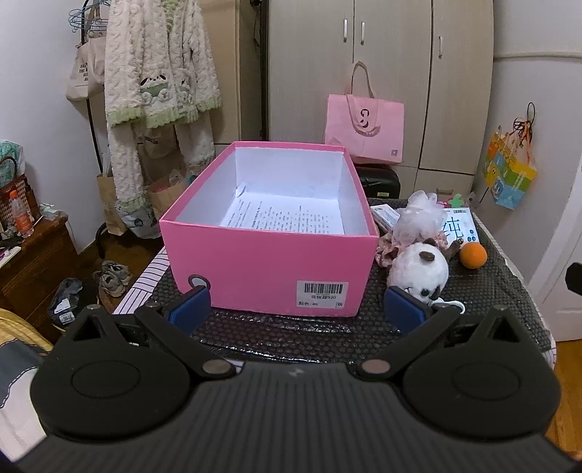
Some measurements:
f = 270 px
Which one is more distant from the lens: the point at (458, 225) or the table at (291, 330)?
Answer:
the point at (458, 225)
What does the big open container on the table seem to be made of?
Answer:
It looks like cardboard.
Could you tell me how far apart the table at (291, 330) and the open box at (269, 251) really are in millimeters?
Answer:
around 91 mm
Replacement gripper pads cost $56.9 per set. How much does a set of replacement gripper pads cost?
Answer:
$56.9 per set
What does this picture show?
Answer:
A two-fingered black gripper is held over a dark table with an open pink box and a cluster of small items, in a room with cabinets and hanging clothes and bags.
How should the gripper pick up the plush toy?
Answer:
Close gently around its soft body and lift it slowly so the nearby items aren't knocked over.
Say the depth of the point at (473, 255). Measure in millimeters.
Answer:
around 335 mm
